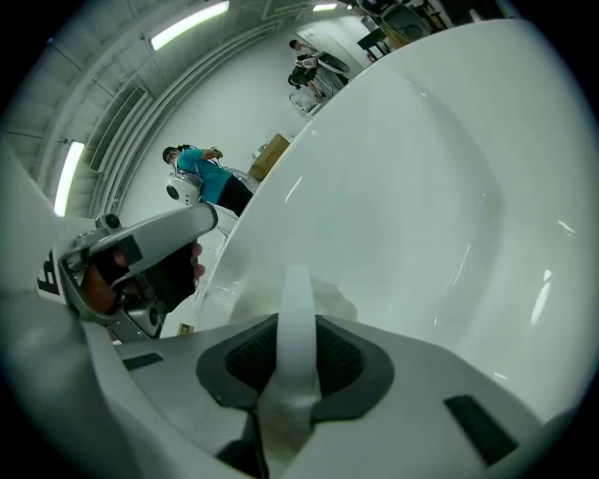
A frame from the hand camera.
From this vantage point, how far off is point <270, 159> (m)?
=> 1.564m
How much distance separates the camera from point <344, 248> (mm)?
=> 216mm
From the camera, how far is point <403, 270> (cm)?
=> 23.0cm
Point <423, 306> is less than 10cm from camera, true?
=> no
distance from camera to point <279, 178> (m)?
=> 0.181m
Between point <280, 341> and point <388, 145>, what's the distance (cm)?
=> 31.3cm
